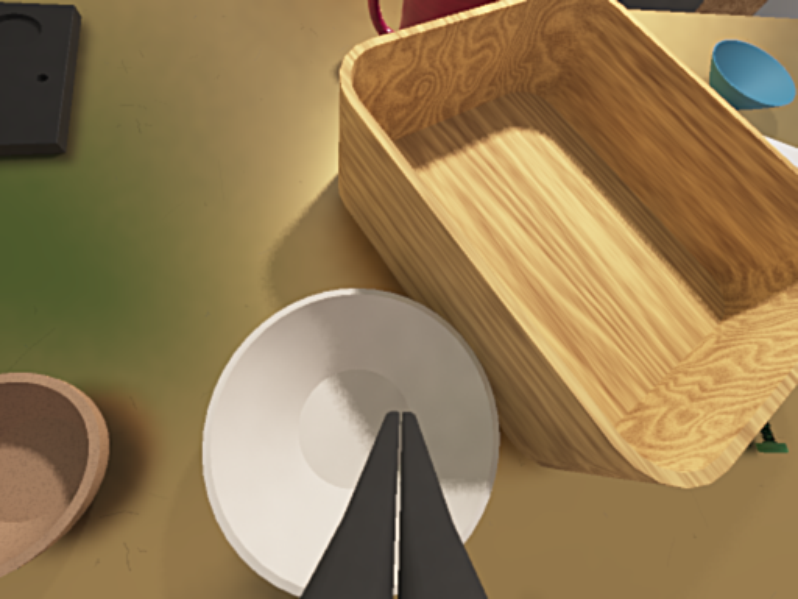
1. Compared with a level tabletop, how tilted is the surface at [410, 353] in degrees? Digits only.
46
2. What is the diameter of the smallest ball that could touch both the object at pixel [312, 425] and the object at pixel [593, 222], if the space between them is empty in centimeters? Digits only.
0.5
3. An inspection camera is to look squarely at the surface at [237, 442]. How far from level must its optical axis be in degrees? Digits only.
42
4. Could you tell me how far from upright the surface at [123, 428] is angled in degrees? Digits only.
90
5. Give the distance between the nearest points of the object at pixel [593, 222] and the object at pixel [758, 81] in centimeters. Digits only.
15.9
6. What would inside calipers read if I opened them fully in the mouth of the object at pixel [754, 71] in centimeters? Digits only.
9.0
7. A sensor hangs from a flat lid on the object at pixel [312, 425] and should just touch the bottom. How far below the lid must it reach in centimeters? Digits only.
3.7
